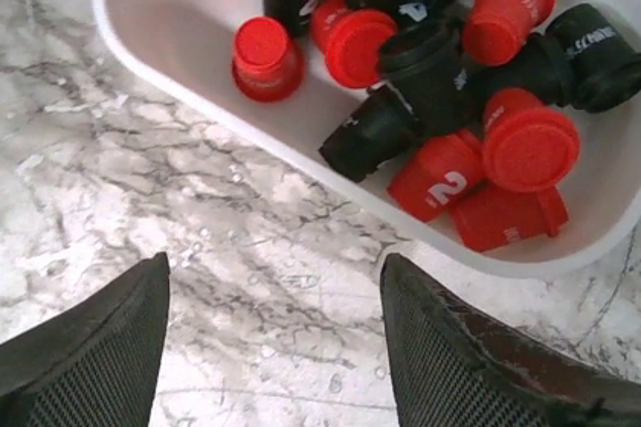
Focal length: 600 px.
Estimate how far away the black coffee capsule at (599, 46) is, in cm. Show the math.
Real size ≈ 4.8 cm
Edge pixels: (583, 3), (620, 103)
Size in pixels = √((620 − 583)² + (103 − 3)²) = 107 px
Depth = focal length × real size / size in pixels = 600 × 4.8 / 107 = 26.9 cm
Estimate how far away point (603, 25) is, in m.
0.262
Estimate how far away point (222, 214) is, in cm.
30.3
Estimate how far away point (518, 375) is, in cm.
7.7
